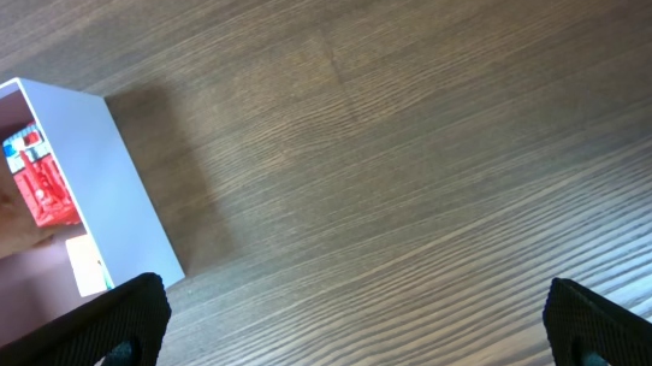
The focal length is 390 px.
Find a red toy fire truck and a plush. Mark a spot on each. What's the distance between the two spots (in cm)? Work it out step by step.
Red toy fire truck: pixel (43, 190), depth ≈ 30.2 cm
Plush: pixel (6, 231), depth ≈ 31.1 cm
Gap in the image plane ≈ 5.0 cm
Depth gap = 31.1 - 30.2 = 0.9 cm
Straight-line distance = sqrt(gap in the image plane^2 + depth gap^2) = sqrt(5.0^2 + 0.9^2) = 5.1 cm
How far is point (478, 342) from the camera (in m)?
0.350
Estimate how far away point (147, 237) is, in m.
0.342
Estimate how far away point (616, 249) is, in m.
0.347
